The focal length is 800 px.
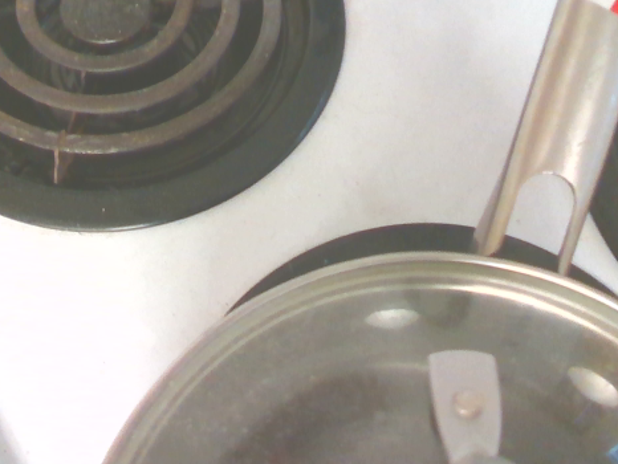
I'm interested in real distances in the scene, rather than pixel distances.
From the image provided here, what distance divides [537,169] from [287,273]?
0.338 ft

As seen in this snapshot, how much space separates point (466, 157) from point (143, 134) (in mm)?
125

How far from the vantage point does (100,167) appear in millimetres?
301

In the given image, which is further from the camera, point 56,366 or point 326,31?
point 326,31

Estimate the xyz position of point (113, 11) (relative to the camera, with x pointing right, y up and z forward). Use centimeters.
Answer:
(-7.9, 9.0, 32.3)

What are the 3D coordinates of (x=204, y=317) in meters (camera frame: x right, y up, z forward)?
(-0.037, -0.031, 0.288)

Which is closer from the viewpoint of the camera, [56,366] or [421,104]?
[56,366]

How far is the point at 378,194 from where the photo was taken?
31.0cm

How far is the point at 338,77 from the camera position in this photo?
1.072 ft

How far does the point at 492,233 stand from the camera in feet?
0.75

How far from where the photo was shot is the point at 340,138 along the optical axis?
317 millimetres

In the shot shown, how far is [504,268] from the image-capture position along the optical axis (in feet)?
0.73

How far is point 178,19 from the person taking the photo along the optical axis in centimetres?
32.1

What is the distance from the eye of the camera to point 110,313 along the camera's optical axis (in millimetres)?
287

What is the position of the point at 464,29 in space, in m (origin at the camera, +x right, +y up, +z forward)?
(0.065, 0.085, 0.339)

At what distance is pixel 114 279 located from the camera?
291 millimetres

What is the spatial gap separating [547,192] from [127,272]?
0.16 metres

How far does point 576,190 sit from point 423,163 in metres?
0.10

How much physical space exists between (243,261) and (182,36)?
9.6 cm

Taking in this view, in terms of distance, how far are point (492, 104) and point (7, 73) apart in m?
0.19
